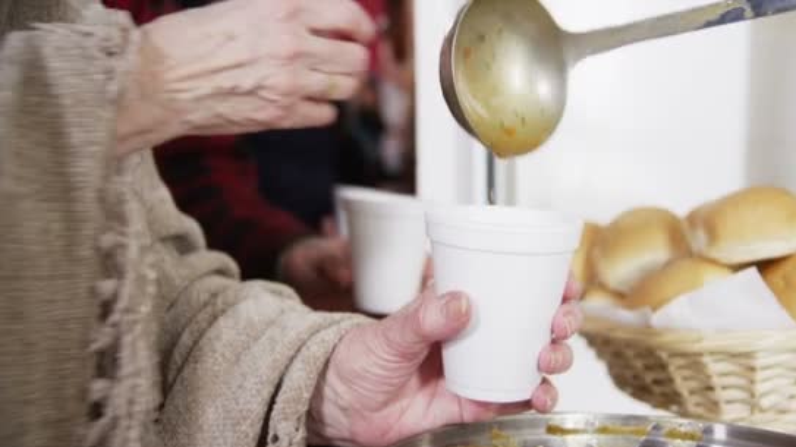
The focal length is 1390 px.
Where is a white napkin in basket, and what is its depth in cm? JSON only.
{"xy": [726, 307], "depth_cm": 94.7}
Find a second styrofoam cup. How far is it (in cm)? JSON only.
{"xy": [500, 292], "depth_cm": 78.5}
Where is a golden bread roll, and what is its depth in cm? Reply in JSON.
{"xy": [749, 226], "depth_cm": 99.0}
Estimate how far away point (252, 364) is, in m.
0.86
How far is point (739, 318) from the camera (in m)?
0.94
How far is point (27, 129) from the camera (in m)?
0.69
